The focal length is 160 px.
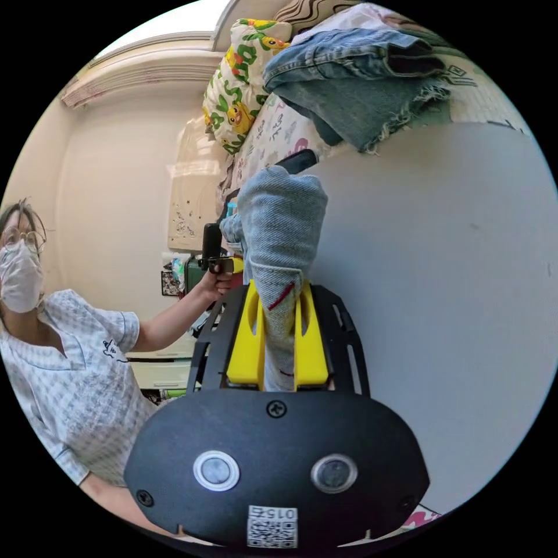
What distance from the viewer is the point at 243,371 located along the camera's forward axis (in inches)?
2.43

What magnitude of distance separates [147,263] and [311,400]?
2.094 meters

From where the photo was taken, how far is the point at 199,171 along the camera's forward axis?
1320 millimetres

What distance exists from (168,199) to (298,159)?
1682 millimetres

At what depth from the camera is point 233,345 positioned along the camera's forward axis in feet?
0.240

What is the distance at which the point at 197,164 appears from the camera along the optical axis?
128.6 cm

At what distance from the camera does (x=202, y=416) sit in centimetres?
4.0

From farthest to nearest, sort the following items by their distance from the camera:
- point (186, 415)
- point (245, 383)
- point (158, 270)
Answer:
point (158, 270), point (245, 383), point (186, 415)

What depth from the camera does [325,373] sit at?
0.061 meters

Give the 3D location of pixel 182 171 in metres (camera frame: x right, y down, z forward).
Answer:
(-0.975, -1.137, 1.280)

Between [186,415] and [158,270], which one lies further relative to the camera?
[158,270]

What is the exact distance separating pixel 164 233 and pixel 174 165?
74.2cm

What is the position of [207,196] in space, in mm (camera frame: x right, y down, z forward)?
(-703, -863, 1425)

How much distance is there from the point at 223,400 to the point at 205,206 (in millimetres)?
1777

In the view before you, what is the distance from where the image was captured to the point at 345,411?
4.2 centimetres

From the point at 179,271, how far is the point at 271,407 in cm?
173.8

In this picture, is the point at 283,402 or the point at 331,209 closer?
the point at 283,402

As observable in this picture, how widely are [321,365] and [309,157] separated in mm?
355

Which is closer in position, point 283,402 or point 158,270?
point 283,402

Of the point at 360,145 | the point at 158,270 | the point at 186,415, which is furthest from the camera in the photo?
the point at 158,270

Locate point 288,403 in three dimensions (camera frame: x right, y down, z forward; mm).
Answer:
(4, 40, 46)

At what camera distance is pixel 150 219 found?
135.8 cm

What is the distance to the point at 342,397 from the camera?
0.046m
